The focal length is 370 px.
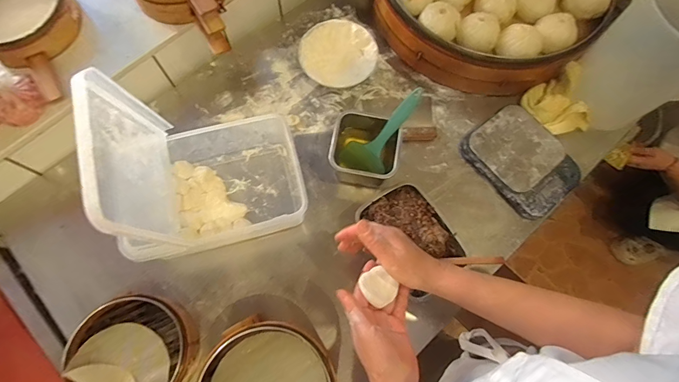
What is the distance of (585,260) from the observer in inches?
58.14

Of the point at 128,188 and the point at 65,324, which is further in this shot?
the point at 65,324

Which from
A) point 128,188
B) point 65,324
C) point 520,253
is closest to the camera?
point 128,188

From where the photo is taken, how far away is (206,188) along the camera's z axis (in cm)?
67.8

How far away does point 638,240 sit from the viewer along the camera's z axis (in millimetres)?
1463

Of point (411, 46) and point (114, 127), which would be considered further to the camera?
point (411, 46)

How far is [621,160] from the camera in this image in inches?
44.49

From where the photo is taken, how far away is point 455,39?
726 millimetres

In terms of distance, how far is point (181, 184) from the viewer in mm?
670

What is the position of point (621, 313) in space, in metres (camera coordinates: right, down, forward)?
(0.300, 0.131, 0.391)

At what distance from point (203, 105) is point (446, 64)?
0.50m

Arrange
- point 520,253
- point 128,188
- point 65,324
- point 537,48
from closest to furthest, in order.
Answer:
point 128,188 → point 65,324 → point 537,48 → point 520,253

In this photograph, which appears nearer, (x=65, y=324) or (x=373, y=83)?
(x=65, y=324)

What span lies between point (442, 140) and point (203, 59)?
52.9 cm

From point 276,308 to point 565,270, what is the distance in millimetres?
1322

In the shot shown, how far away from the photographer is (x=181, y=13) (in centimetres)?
66.5

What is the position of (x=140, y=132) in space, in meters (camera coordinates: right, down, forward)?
(-0.292, -0.085, 0.539)

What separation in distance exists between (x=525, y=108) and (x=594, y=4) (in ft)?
0.82

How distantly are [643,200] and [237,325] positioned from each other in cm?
166.6

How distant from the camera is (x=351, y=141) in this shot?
0.70m

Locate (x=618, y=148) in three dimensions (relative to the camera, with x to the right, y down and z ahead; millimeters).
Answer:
(865, -133, 1141)

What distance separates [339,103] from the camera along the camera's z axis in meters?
0.76

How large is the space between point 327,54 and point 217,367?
599mm
